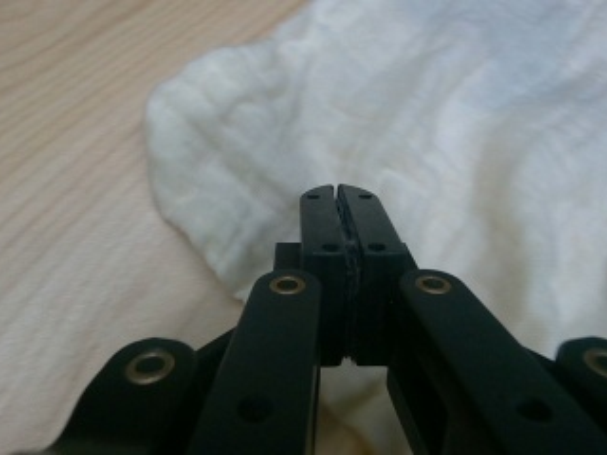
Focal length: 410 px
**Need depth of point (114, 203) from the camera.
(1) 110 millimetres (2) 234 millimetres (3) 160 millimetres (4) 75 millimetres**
(1)

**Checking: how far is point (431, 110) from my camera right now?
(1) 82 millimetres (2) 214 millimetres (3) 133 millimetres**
(3)

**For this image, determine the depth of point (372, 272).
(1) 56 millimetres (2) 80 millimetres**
(2)

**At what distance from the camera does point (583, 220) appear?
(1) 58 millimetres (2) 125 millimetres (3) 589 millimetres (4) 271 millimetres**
(2)

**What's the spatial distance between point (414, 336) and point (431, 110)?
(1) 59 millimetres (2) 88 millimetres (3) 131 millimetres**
(2)

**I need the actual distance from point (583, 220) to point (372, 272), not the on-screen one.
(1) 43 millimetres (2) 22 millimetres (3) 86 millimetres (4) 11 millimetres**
(3)

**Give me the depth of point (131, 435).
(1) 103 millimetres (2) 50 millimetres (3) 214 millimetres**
(2)

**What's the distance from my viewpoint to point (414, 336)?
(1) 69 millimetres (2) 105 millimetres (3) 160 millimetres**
(1)

